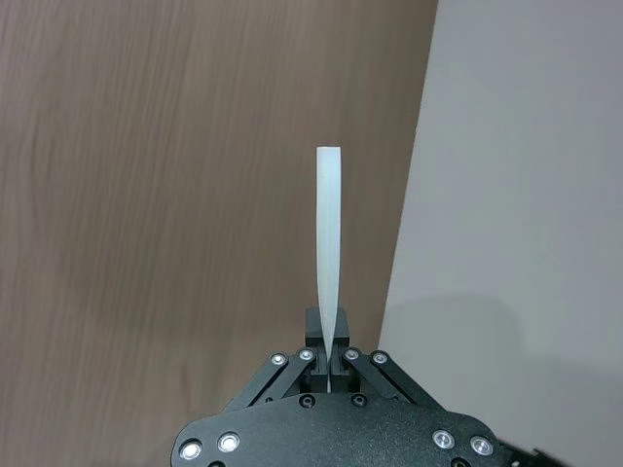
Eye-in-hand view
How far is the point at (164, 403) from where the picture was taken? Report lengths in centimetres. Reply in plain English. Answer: From where the picture was taken, the point at (164, 403) is about 34.6 cm away.
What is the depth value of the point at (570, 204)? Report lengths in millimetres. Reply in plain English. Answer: Relative to the camera, the point at (570, 204) sits at a depth of 514 mm.
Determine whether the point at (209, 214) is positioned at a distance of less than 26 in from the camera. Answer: yes
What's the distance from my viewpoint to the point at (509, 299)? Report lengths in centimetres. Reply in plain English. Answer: The point at (509, 299) sits 56.8 cm from the camera.
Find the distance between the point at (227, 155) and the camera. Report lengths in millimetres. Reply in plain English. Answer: The range from the camera to the point at (227, 155) is 344 mm.
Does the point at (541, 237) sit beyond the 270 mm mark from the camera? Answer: yes
